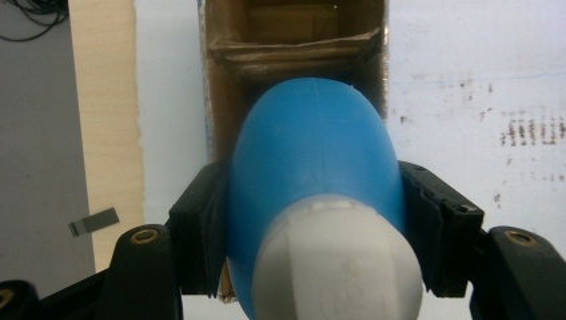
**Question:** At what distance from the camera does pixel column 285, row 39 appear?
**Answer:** Somewhere near 32.1 cm.

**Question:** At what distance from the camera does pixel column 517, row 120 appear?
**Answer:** Somewhere near 32.7 cm.

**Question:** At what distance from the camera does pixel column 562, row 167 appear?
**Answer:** Somewhere near 33.0 cm.

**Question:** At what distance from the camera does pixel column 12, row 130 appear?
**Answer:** Somewhere near 104.9 cm.

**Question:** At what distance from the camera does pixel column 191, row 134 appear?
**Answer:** Somewhere near 34.3 cm.

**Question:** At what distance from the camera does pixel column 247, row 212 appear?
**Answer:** Somewhere near 7.9 cm.

